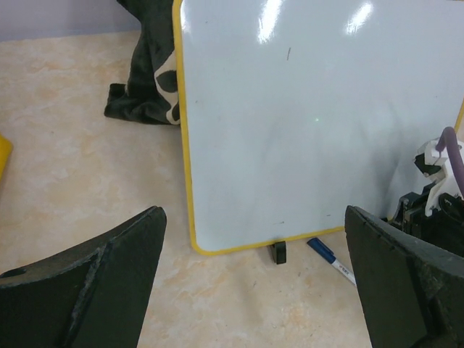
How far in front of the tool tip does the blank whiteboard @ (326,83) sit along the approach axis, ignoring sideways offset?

7.2 in

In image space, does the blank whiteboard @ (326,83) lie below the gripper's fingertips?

No

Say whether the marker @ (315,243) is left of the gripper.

No

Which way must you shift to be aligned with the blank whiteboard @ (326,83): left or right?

Right

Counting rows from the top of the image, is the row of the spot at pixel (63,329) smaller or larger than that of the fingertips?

Larger

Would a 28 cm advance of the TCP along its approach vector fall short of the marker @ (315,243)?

No

